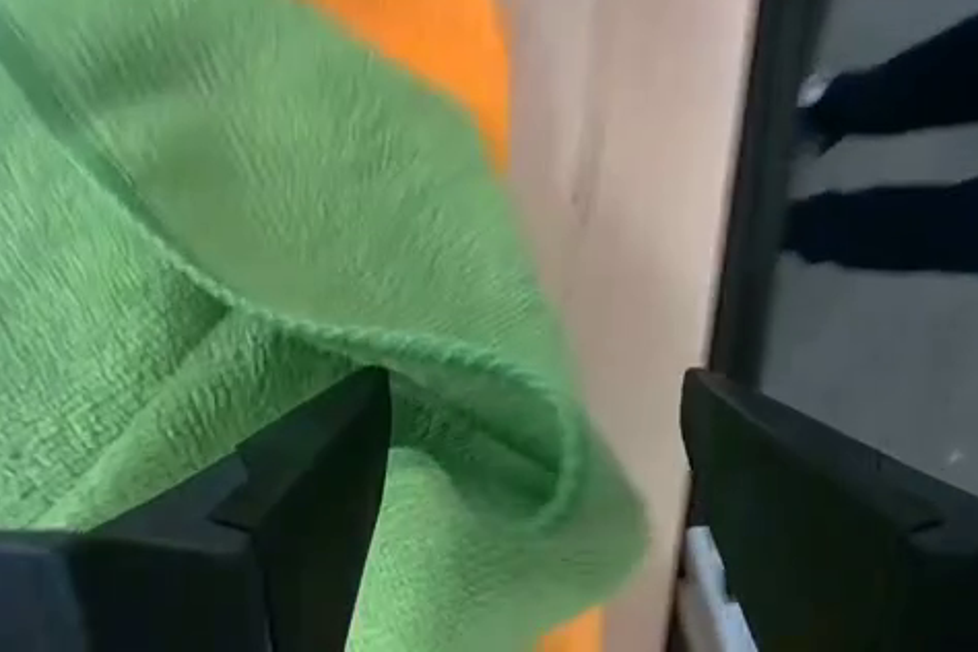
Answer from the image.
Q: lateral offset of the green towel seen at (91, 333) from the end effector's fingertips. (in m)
I need to move sideways to line up with the green towel seen at (91, 333), and the move is 0.086 m to the left.

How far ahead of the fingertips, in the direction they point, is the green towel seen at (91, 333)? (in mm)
The green towel seen at (91, 333) lies ahead of the gripper tips, along the gripper axis, by 20 mm.

